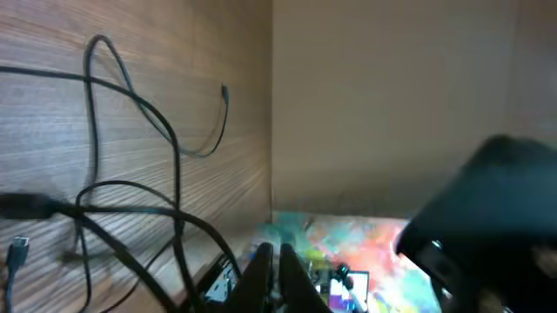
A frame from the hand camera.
Of the spot at pixel (291, 293) and the spot at pixel (371, 289), the one sitting further away is the spot at pixel (371, 289).
Of the spot at pixel (471, 218) and the spot at pixel (332, 296), the one sitting further away is the spot at pixel (332, 296).
Of the spot at pixel (466, 140) and the spot at pixel (363, 279), the one sitting further away is the spot at pixel (363, 279).
From where the picture was taken, the spot at pixel (138, 183) is about 32.4 centimetres away.
A straight line from the spot at pixel (466, 140) to the spot at pixel (291, 293) would be 87.7 centimetres long.
In the real scene, the spot at pixel (371, 289) and the spot at pixel (332, 296) are separated by 43.1 centimetres, point to point.
Taking depth into account, the spot at pixel (363, 279) and the spot at pixel (138, 183) are 245.9 centimetres apart.
